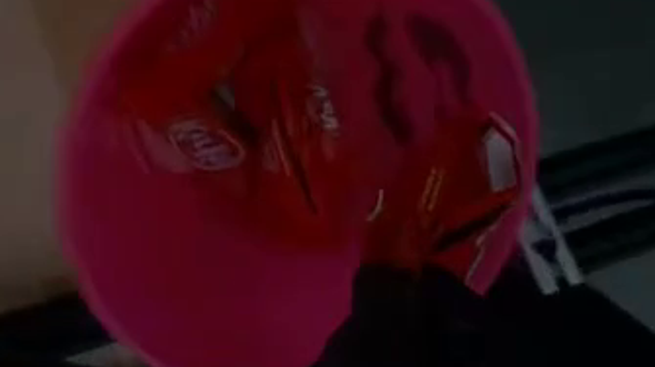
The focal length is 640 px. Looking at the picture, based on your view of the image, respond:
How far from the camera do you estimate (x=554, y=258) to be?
0.246 m

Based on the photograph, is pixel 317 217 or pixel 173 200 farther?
pixel 317 217

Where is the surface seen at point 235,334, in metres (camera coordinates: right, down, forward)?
(-0.031, 0.052, 0.217)

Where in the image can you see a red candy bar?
[462, 192]

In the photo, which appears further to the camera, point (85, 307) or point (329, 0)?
point (85, 307)

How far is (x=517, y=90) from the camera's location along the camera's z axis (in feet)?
0.658

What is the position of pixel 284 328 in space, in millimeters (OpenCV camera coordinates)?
(-15, 52, 229)

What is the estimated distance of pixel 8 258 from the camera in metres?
0.281

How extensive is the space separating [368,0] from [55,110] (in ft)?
0.450

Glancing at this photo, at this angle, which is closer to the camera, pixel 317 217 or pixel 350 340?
pixel 350 340

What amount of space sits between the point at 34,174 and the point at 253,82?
0.100 m

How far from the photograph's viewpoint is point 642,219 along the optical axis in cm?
37.1

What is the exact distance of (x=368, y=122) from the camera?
283 millimetres

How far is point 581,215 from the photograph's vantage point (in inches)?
14.10

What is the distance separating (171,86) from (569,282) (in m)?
0.173

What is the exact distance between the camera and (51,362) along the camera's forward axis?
0.276m

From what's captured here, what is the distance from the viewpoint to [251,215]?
28.3 cm

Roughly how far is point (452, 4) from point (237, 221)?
13.6 centimetres
